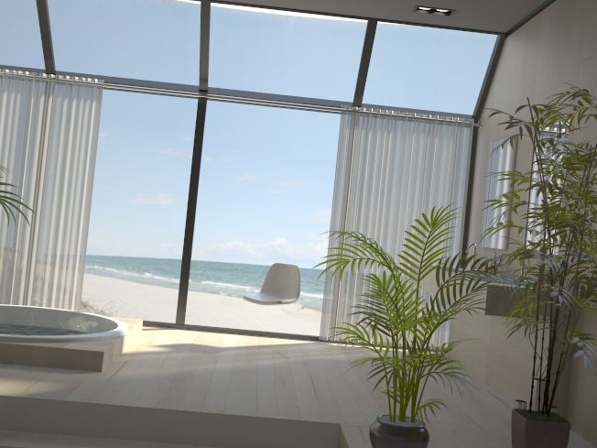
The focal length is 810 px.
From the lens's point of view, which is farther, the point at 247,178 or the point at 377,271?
the point at 247,178

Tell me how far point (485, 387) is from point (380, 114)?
2.62 meters

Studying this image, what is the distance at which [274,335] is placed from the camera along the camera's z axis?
23.6 feet

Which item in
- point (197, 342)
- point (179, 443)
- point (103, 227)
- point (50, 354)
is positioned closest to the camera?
point (179, 443)

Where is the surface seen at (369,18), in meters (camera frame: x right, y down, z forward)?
(0.58, -1.68, 6.58)

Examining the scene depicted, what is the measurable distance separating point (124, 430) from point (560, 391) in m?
2.46

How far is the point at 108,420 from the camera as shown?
4.18m

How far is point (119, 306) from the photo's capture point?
55.9 ft

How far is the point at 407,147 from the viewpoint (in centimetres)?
718

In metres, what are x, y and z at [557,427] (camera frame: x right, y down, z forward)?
(1.12, 0.88, 3.52)

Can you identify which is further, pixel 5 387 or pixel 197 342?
pixel 197 342

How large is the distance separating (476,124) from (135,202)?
36.5 feet

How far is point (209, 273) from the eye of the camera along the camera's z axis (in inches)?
685

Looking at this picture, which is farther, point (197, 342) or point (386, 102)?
point (386, 102)

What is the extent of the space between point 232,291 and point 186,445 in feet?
43.7

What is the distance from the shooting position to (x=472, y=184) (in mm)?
7286

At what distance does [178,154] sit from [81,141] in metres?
10.3

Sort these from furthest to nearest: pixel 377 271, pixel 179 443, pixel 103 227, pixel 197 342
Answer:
pixel 103 227 > pixel 377 271 > pixel 197 342 > pixel 179 443

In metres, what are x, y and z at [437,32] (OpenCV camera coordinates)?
(2.97, -4.09, 17.21)

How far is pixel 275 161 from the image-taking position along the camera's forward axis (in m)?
17.5

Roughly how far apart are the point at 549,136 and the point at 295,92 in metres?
12.4

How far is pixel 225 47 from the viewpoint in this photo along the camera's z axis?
57.1ft

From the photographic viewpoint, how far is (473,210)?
7168 millimetres
